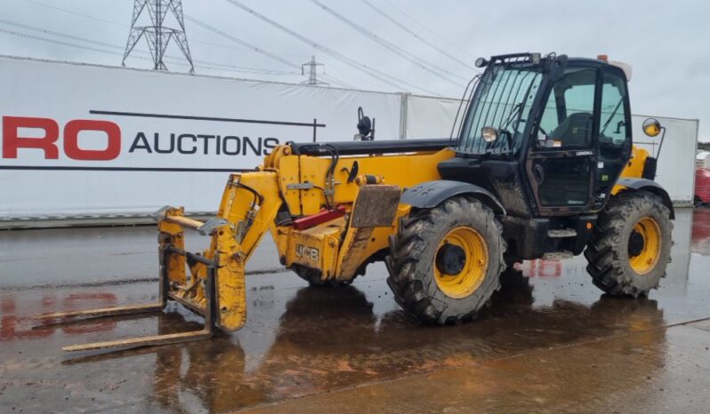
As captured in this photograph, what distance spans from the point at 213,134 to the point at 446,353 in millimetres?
9590

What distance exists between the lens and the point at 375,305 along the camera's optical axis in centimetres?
703

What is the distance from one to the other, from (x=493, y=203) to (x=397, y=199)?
98 centimetres

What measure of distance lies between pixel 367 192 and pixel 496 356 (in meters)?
1.77

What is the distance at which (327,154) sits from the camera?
6676 mm

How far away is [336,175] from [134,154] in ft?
25.1

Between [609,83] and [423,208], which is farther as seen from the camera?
[609,83]

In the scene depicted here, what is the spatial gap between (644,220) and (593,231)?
2.47 ft

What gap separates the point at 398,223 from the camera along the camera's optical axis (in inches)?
240

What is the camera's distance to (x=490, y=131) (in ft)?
21.2

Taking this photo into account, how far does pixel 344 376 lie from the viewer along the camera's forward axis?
189 inches

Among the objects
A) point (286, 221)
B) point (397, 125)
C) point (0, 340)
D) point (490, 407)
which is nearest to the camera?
point (490, 407)

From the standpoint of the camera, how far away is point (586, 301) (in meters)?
7.49

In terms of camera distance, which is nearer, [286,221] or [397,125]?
[286,221]

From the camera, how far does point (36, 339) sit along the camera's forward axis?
5.45 meters

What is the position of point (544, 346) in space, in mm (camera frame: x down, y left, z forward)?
(1183, -1604, 5715)

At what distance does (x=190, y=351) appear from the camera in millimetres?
5199

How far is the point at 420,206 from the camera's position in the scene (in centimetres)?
589

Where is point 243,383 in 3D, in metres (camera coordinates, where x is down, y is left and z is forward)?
(1.20, 0.76, 4.58)

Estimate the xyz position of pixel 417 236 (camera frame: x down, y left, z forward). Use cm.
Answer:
(26, -54, 583)

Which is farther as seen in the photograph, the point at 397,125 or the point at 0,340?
the point at 397,125

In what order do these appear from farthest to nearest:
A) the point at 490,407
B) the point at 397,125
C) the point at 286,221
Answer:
the point at 397,125 > the point at 286,221 > the point at 490,407

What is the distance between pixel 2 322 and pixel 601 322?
5.56m
